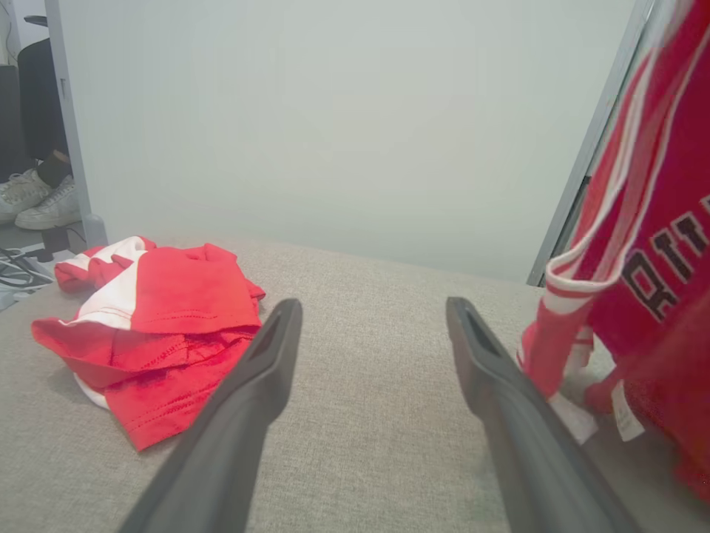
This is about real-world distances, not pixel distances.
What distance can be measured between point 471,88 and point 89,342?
2.095ft

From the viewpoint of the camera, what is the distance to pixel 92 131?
2.352 feet

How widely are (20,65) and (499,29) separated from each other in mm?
1494

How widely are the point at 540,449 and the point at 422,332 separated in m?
0.272

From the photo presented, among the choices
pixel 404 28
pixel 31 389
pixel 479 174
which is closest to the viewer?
pixel 31 389

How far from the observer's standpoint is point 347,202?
2.390 ft

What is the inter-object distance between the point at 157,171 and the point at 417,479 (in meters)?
0.747

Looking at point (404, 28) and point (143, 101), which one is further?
point (143, 101)

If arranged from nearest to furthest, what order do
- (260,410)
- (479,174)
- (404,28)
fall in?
(260,410), (404,28), (479,174)

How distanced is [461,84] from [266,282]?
1.596 ft

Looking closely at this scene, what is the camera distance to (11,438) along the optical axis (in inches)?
8.16

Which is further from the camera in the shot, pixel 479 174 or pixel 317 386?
pixel 479 174

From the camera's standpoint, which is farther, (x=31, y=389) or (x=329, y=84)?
(x=329, y=84)

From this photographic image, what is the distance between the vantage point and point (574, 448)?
58 millimetres

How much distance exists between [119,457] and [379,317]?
216 millimetres

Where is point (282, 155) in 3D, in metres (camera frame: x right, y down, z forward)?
(-0.135, -0.207, 0.700)

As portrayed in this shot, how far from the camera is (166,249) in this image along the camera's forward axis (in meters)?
0.295

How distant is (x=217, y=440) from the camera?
0.064 meters

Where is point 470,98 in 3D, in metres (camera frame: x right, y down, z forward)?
(0.199, -0.291, 0.626)

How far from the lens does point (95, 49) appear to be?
25.71 inches

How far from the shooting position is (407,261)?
0.776 m

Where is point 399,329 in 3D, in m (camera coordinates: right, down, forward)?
(0.041, 0.057, 0.326)

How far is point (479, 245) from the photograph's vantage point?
0.741 m
